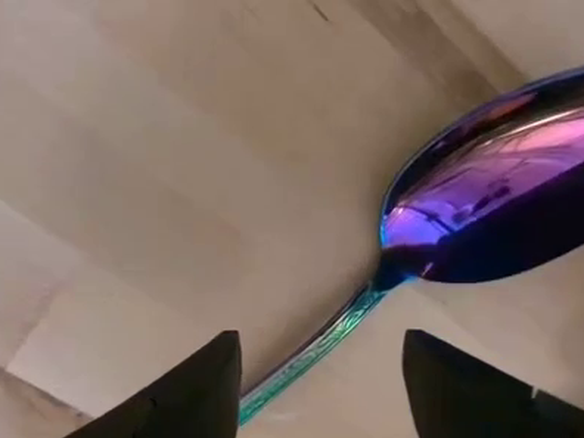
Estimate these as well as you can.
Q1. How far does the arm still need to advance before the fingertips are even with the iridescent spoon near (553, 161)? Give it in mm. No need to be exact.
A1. About 8 mm.

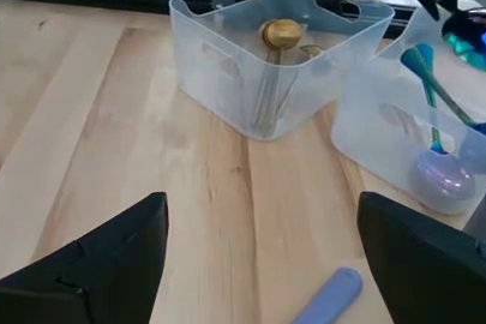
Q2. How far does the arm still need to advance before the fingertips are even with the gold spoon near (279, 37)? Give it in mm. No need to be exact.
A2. About 345 mm.

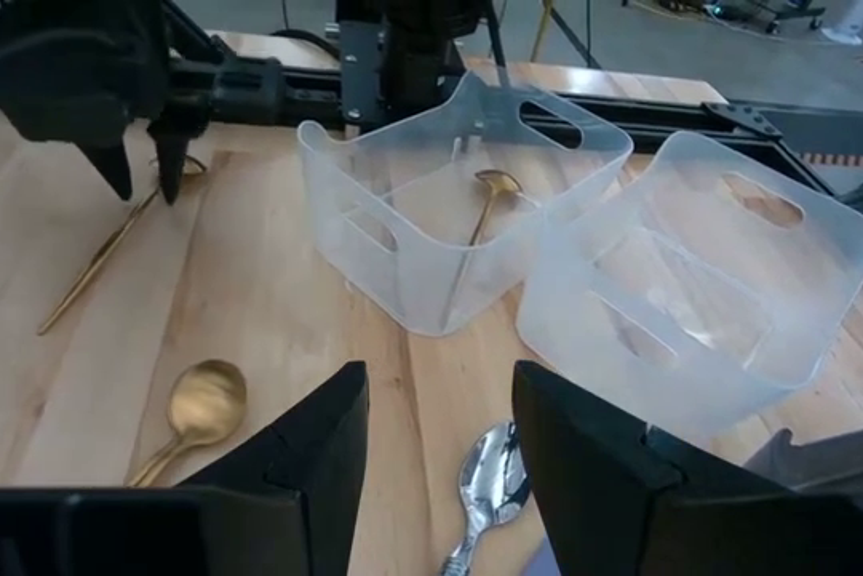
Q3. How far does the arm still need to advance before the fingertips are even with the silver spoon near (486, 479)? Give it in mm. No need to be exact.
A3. About 104 mm.

